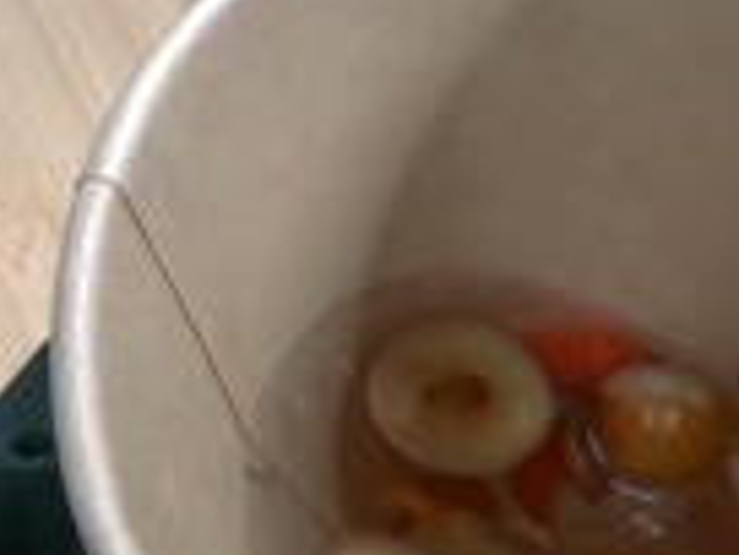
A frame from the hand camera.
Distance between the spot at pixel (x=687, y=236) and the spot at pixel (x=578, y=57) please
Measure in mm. Around 27 millimetres.
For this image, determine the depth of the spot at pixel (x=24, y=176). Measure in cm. Looks like 41.8 centimetres.
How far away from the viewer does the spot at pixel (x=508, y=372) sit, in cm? About 12.1 centimetres from the camera.
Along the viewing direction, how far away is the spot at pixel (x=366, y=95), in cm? Looks like 9.7 centimetres.
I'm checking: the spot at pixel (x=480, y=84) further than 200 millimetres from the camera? No
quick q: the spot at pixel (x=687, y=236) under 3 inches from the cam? No
